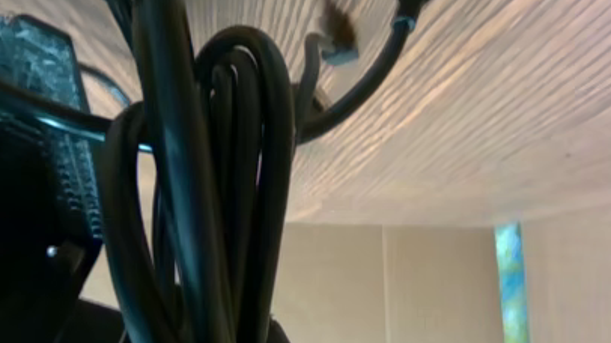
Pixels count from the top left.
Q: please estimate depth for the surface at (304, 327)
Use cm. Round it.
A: It's roughly 89 centimeters from the lens.
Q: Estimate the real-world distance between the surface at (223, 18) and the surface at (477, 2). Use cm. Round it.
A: About 11 centimeters.
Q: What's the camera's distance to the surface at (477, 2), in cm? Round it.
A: Roughly 21 centimeters from the viewpoint.
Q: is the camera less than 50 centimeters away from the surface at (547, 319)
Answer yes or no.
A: No.
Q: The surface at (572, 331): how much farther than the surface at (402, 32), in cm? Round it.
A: That's about 57 centimeters.
